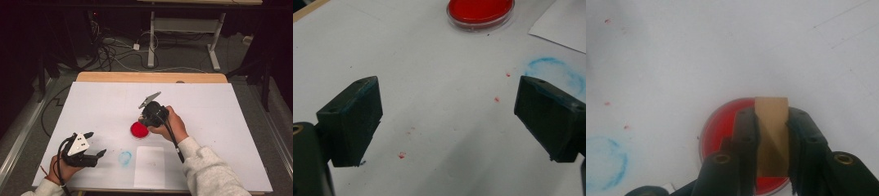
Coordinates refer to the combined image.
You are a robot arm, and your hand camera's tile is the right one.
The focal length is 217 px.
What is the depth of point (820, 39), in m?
0.22
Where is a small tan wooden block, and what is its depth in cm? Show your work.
Pixel: (771, 106)
Edge pixels: (771, 98), (771, 176)
Size in pixels = 176 − 98 = 78 px
Real size ≈ 3.4 cm
Distance = focal length × real size / size in pixels = 217 × 3.4 / 78 = 9.5 cm
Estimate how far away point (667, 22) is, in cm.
22.0
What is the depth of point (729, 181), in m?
0.06
